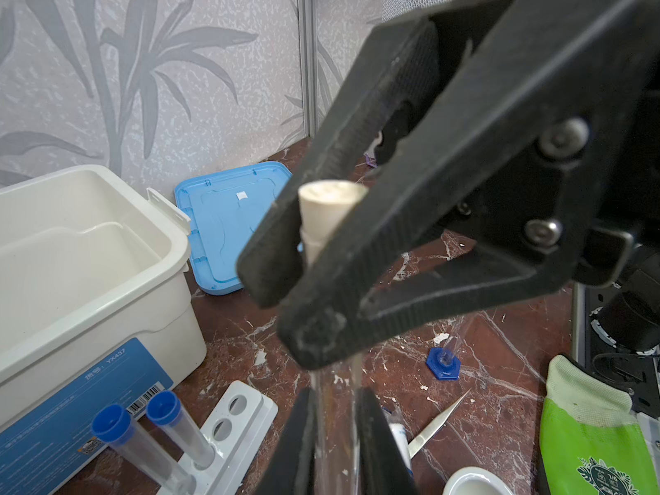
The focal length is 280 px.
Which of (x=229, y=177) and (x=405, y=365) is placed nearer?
(x=405, y=365)

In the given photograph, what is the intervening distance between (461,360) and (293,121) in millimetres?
743

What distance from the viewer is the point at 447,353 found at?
35.1cm

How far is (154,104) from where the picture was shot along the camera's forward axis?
0.529 m

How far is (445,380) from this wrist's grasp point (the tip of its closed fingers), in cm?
29.8

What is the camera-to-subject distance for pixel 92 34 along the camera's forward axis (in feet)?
1.408

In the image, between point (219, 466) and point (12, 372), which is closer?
point (12, 372)

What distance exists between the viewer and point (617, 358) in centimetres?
34.0

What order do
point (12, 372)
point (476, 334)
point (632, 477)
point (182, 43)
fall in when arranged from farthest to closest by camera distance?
point (182, 43)
point (476, 334)
point (632, 477)
point (12, 372)

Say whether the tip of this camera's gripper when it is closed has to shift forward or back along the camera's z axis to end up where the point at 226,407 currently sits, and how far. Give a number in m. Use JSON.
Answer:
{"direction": "forward", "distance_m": 0.178}

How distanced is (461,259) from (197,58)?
26.48 inches

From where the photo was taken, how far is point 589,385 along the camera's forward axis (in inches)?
12.51

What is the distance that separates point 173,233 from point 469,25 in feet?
0.861

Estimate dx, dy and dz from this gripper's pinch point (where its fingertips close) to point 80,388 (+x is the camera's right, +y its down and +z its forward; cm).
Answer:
(-20.2, 5.5, 13.6)

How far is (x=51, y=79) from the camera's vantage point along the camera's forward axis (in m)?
0.412

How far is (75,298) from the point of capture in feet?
1.254

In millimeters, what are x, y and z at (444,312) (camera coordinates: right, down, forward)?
(28, 15, 67)

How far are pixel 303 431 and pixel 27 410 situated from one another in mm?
253

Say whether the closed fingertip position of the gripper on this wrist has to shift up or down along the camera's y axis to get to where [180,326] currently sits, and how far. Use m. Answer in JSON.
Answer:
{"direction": "down", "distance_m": 0.025}

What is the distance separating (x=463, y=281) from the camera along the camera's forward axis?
67 mm

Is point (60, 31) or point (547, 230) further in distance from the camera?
point (60, 31)

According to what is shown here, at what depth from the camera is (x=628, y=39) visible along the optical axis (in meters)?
0.043

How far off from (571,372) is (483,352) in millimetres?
96

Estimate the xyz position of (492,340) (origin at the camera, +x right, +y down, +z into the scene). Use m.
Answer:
(0.225, 0.121, 0.375)

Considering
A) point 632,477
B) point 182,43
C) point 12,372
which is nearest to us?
point 12,372

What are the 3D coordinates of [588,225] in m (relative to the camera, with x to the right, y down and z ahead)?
(0.062, -0.005, 0.064)

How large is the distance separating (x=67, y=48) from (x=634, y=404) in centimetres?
85.3
